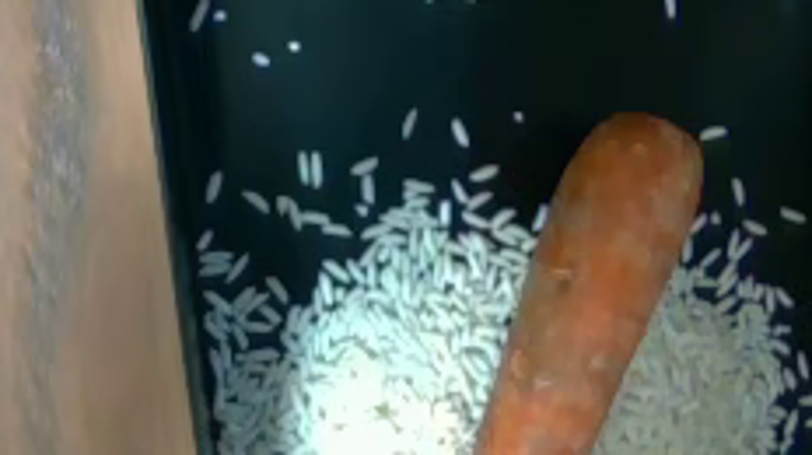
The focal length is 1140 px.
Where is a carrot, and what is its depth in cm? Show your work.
Location: (628, 197)
Edges: (496, 393), (597, 431)
Size in the image = sqrt((597 - 496)**2 + (431 - 393)**2) = 108 px
Real size ~ 2.1 cm
Depth = focal length * real size / size in the image = 1140 * 2.1 / 108 = 22.2 cm
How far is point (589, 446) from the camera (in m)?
0.232
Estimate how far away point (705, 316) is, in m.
0.260
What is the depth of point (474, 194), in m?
0.242
